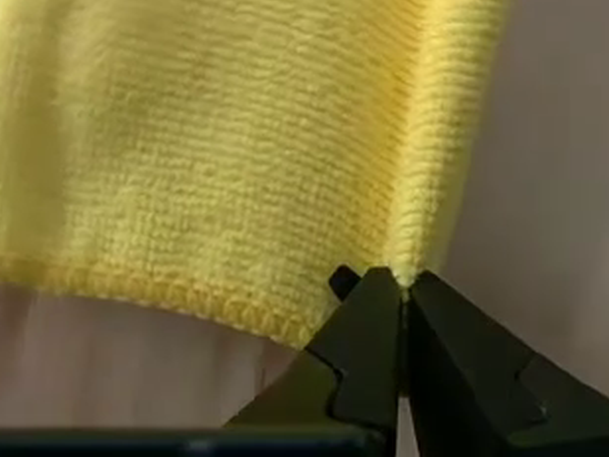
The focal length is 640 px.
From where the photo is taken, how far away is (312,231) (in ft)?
0.36

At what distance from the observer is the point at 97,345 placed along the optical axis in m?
0.12

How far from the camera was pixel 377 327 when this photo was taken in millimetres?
81

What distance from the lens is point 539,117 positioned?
11.4 centimetres

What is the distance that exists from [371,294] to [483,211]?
0.113ft

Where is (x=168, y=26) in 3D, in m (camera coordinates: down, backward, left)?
(-0.035, -0.111, 0.023)

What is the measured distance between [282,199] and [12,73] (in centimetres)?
5.0

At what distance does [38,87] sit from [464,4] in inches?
2.91

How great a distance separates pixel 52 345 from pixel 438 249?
7.0cm

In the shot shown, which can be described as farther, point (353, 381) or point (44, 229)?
point (44, 229)

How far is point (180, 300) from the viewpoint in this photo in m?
0.11

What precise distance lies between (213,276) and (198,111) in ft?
0.09

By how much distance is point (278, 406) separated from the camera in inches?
2.46

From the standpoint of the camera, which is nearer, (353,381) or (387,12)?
(353,381)

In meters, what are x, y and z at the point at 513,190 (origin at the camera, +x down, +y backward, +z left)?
(-0.007, -0.114, -0.038)

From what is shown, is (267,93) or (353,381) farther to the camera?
(267,93)

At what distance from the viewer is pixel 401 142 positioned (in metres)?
0.11

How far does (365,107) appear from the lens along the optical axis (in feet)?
0.36

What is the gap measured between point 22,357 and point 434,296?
0.07 meters

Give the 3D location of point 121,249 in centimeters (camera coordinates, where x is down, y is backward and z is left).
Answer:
(0.3, -11.1, 3.1)

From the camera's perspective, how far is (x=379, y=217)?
0.365 ft
